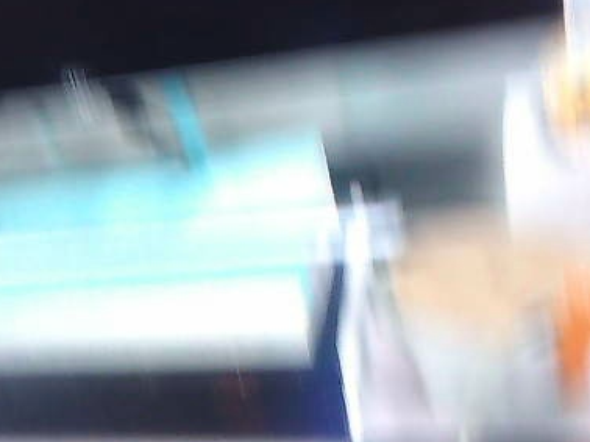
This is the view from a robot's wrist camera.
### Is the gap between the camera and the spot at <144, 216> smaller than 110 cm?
Yes

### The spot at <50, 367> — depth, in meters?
0.390 m

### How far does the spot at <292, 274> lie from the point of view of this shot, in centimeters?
37.8 cm

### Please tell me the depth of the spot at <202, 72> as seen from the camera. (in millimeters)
403 mm

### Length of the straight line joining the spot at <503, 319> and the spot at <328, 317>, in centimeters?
10.2 cm

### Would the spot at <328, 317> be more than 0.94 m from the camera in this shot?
No

